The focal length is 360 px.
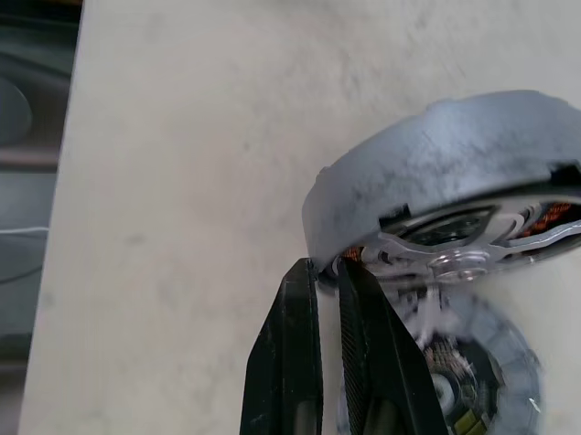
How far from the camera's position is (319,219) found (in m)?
0.090

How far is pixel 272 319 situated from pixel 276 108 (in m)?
0.156

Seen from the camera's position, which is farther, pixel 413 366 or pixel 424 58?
pixel 424 58

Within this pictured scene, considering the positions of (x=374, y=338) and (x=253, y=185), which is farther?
(x=253, y=185)

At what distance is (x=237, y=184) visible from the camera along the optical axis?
19.6 cm

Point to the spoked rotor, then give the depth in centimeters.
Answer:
(454,259), 11.7 centimeters

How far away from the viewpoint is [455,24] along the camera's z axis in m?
0.235

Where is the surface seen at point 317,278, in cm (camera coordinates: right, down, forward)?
(0.7, 1.6, 9.7)

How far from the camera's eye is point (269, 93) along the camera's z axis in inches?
8.18

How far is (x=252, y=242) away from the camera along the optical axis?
192 millimetres

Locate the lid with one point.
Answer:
(472, 382)

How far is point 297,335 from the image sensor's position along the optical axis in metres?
0.071

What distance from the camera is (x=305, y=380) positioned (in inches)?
2.50

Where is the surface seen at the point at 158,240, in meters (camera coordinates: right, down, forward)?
(-0.068, 0.012, 0.186)

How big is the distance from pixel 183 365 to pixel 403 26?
0.775 ft

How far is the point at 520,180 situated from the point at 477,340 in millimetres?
116

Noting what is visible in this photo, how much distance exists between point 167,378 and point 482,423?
0.140 meters

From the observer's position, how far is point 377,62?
0.732 feet

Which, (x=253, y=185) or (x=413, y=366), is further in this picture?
(x=253, y=185)
